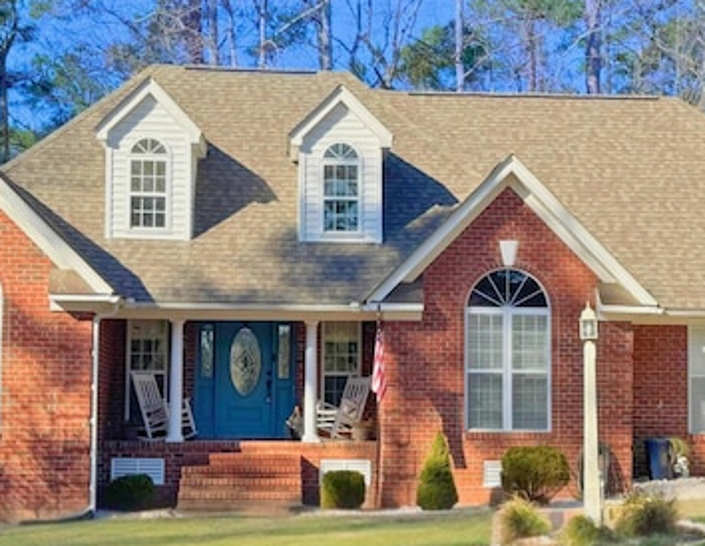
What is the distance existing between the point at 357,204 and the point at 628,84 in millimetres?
20454

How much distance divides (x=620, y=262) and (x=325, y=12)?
1988 centimetres

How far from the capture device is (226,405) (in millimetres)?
22626

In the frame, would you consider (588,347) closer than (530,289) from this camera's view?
Yes

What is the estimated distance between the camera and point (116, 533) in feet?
55.3

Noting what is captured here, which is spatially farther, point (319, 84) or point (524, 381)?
point (319, 84)

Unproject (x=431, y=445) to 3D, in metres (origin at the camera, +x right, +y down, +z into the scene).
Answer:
(1.10, 2.40, 20.26)

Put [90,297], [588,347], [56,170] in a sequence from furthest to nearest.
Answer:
[56,170]
[90,297]
[588,347]

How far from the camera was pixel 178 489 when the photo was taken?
2055 centimetres

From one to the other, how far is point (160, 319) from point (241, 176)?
9.12 feet

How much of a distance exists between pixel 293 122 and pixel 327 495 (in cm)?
760

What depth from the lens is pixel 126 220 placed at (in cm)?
2223

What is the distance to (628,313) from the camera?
2044 centimetres

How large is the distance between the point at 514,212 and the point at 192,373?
569 centimetres

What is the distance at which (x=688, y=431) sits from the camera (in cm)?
2212

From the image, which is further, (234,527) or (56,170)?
(56,170)

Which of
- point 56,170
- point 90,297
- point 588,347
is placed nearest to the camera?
point 588,347

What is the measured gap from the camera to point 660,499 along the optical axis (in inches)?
558

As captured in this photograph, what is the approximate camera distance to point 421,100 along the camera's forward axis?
2637 cm

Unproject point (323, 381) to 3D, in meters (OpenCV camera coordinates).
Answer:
(-0.45, 1.68, 22.60)

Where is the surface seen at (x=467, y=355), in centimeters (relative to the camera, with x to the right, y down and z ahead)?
(162, 117, 2053)

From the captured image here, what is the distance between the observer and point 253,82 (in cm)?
2617

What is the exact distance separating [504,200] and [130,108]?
19.1 feet
